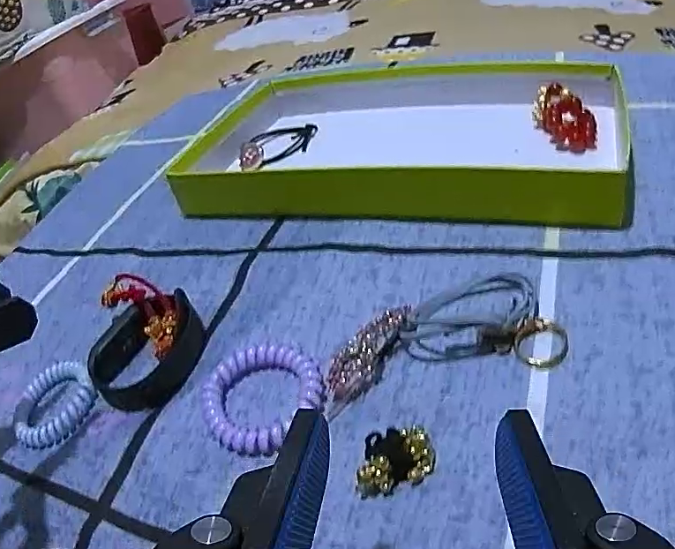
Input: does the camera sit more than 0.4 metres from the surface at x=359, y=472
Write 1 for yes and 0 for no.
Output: 0
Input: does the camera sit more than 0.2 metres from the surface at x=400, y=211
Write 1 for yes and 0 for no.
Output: 1
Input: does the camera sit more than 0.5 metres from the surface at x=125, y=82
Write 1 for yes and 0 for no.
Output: 1
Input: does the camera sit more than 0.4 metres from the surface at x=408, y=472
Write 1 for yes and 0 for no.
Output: 0
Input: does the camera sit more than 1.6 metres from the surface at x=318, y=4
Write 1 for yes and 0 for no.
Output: 0
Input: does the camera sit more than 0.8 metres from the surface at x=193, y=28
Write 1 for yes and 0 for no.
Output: 1
